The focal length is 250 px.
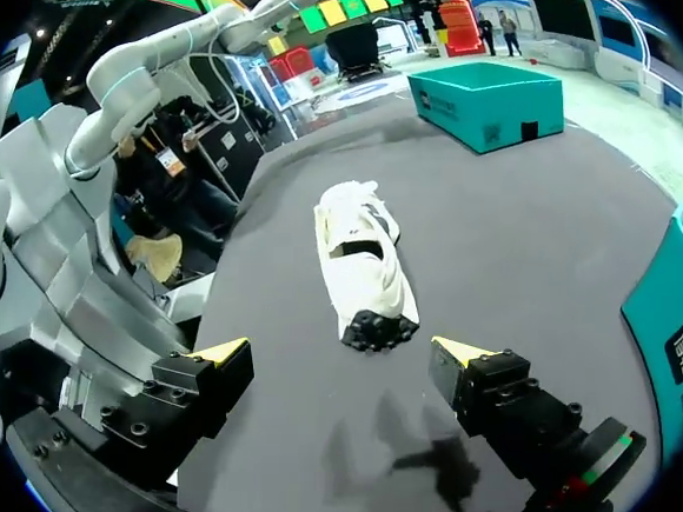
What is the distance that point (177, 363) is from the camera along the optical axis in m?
0.073

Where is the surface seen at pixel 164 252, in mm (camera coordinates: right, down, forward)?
(-1551, -27, 1794)

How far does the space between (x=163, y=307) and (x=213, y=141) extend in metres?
1.662

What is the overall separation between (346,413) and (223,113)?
2.710 metres

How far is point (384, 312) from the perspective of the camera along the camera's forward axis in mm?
216

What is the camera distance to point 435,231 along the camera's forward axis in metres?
0.347

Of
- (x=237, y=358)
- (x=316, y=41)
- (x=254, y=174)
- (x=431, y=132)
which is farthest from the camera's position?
(x=316, y=41)

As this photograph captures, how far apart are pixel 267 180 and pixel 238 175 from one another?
1.747 m

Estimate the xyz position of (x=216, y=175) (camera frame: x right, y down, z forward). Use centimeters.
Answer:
(-108.3, -69.0, 189.0)

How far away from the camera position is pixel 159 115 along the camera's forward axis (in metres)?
0.952

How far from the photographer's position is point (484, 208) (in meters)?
0.337

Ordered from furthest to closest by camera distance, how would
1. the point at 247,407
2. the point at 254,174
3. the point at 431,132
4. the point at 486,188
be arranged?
the point at 254,174
the point at 431,132
the point at 486,188
the point at 247,407

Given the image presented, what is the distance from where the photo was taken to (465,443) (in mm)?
157

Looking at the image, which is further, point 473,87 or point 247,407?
point 473,87

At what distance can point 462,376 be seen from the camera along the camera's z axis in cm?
7.4

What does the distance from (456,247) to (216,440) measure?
0.417m

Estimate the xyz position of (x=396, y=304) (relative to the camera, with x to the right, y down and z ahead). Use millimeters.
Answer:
(51, 45, 226)

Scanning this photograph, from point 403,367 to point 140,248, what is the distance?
2382 mm

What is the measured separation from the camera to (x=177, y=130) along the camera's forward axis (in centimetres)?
107.4

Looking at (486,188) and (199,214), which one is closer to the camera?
(486,188)

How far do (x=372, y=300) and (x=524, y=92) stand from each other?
525 millimetres

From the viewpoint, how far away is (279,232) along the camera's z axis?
501 mm

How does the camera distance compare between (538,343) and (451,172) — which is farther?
(451,172)
